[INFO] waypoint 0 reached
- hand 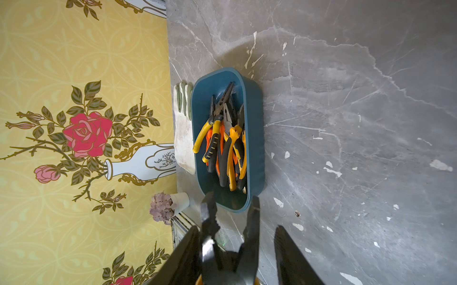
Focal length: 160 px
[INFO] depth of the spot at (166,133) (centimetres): 63
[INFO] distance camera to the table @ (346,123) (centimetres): 22
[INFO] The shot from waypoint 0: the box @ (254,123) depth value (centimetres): 27
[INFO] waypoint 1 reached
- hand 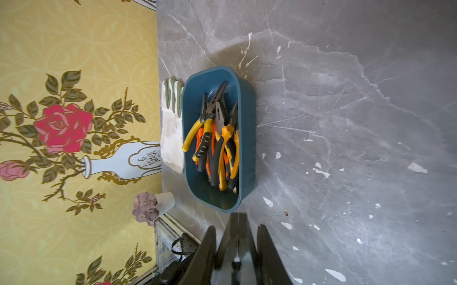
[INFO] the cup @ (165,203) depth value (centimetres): 51
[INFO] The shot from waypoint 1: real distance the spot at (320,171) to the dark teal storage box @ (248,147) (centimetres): 12
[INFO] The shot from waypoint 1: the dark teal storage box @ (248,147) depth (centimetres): 28
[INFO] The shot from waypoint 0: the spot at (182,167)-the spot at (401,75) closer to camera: spot at (401,75)
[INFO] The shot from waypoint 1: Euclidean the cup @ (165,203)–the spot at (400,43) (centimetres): 59
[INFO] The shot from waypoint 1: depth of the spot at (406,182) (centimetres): 19
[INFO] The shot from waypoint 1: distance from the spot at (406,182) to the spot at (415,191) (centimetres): 1
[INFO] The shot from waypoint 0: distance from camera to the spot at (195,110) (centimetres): 36
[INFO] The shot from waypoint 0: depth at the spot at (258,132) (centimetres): 28
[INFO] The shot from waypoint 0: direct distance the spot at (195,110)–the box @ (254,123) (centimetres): 15
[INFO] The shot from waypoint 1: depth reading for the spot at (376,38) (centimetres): 19
